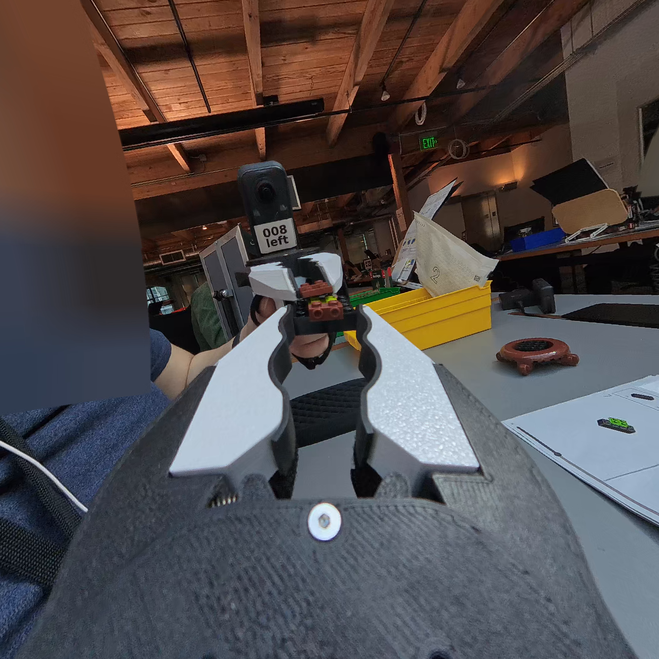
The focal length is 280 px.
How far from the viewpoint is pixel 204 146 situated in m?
4.445

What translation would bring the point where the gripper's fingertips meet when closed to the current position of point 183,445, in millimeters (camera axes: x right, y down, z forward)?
(-34, 42, -85)

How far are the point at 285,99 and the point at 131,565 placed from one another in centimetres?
504.1

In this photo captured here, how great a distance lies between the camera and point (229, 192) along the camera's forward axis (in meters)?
4.853

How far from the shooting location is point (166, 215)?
473.7 cm

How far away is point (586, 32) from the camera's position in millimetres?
3565

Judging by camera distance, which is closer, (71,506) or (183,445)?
(183,445)

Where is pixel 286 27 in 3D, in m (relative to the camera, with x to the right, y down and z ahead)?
(-0.440, -3.053, 2.799)

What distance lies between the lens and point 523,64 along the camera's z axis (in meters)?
4.244

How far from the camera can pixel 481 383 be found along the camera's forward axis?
0.380 m

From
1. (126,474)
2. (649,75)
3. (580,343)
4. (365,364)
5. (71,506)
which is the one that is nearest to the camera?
(126,474)

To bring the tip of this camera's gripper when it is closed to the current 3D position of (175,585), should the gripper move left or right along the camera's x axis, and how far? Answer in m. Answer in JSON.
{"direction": "left", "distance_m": 0.022}

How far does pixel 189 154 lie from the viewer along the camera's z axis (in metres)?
4.566

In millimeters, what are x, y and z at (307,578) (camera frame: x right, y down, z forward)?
(-4, 39, 44)

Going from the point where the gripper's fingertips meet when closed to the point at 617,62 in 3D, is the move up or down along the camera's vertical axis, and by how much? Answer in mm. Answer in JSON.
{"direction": "up", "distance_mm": 3306}

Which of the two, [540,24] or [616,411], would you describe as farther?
[540,24]

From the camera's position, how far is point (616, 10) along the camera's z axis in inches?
128.41

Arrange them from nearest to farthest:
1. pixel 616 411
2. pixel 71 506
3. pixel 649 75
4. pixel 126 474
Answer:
pixel 126 474
pixel 71 506
pixel 616 411
pixel 649 75

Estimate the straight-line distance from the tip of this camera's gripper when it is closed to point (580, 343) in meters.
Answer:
0.464

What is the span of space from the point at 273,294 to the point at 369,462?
0.118 metres

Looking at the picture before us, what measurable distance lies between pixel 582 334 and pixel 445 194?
2.859 feet

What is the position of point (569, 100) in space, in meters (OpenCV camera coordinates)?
(3.484, -3.315, 4.007)

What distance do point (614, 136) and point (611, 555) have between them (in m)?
5.699

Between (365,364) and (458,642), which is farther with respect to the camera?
(365,364)

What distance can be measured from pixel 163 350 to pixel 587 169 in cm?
220.2

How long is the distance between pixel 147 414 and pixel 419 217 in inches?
26.44

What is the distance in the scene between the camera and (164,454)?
66mm
